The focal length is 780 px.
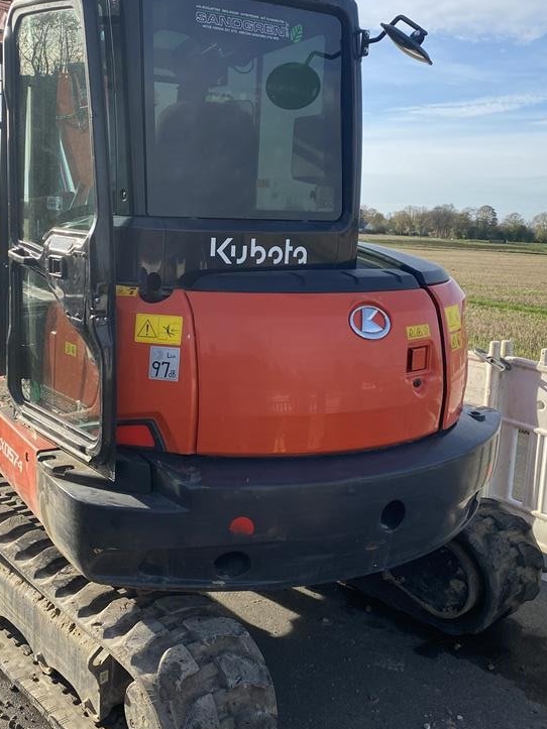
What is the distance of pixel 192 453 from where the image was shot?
121 inches

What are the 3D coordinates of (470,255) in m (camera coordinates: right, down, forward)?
(12.87, -7.16, 51.28)

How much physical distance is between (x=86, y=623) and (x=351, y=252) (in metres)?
1.92

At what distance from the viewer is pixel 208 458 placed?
310 cm

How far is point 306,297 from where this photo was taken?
3.09 meters

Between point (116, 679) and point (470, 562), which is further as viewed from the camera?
point (470, 562)

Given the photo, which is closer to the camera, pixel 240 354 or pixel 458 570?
pixel 240 354

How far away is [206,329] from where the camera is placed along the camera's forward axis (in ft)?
9.67

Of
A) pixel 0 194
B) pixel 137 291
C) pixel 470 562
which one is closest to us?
pixel 137 291

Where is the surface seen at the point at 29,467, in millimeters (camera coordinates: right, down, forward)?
(-1088, 458, 3461)

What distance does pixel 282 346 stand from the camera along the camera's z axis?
302 centimetres

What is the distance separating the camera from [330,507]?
3.08 metres

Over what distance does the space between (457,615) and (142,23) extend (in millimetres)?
3500

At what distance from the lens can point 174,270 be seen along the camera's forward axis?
9.78ft

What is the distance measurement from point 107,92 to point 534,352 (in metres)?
12.4

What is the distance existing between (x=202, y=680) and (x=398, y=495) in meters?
1.05

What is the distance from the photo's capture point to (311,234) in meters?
3.31

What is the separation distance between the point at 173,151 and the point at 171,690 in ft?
6.56

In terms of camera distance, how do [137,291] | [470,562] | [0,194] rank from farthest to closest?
[470,562]
[0,194]
[137,291]

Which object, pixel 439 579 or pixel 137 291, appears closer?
pixel 137 291

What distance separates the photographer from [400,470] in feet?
10.7

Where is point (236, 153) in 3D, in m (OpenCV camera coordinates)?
(-0.15, -0.86, 3.14)

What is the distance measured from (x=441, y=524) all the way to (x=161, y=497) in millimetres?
1311
